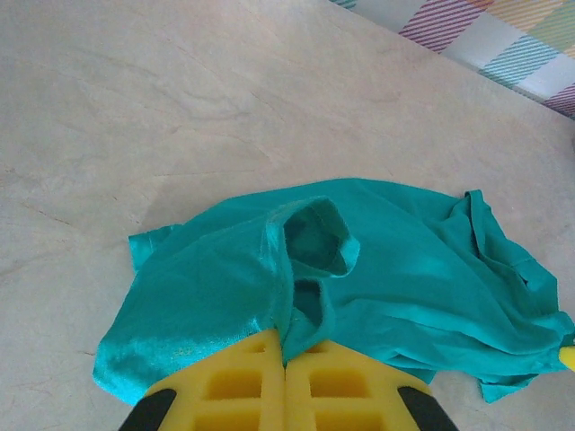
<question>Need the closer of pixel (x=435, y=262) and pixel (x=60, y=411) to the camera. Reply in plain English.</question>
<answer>Pixel (x=60, y=411) is in front.</answer>
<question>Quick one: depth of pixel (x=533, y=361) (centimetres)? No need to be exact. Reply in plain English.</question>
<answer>36 centimetres or so.</answer>
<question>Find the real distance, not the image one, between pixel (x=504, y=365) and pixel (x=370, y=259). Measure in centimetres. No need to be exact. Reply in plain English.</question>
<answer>That's roughly 18 centimetres.</answer>
